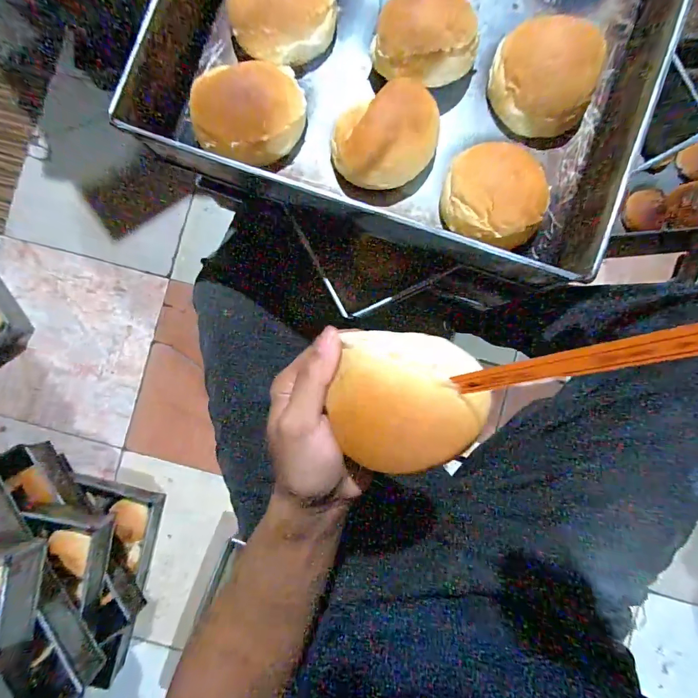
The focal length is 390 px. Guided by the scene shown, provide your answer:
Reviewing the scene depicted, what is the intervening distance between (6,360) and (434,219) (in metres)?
1.086

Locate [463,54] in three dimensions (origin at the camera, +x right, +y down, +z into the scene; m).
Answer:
(0.103, -0.265, 0.347)

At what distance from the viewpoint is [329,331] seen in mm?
230

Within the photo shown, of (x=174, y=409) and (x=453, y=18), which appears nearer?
(x=453, y=18)

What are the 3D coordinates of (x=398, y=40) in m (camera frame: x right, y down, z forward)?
(0.043, -0.265, 0.333)

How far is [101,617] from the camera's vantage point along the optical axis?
0.750 metres

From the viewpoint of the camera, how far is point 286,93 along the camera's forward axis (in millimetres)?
354

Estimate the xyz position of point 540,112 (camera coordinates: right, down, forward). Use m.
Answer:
(0.171, -0.210, 0.344)

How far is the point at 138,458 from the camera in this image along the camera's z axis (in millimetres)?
902

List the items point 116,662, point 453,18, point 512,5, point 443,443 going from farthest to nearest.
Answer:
1. point 116,662
2. point 512,5
3. point 453,18
4. point 443,443

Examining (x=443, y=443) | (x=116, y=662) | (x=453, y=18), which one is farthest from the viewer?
(x=116, y=662)

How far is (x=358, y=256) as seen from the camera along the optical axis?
0.385 metres

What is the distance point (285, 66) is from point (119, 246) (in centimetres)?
72.8

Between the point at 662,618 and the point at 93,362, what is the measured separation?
4.705 feet

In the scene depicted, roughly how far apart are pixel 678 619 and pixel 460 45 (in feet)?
4.000

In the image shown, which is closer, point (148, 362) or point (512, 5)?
point (512, 5)

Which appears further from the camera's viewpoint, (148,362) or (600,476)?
(148,362)

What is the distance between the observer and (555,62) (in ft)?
1.082

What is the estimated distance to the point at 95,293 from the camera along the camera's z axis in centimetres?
90.8

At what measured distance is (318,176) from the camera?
0.381m

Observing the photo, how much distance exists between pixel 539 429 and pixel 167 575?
91.1 cm

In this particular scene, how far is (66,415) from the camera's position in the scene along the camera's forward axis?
896 millimetres

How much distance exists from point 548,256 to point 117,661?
1.139 m
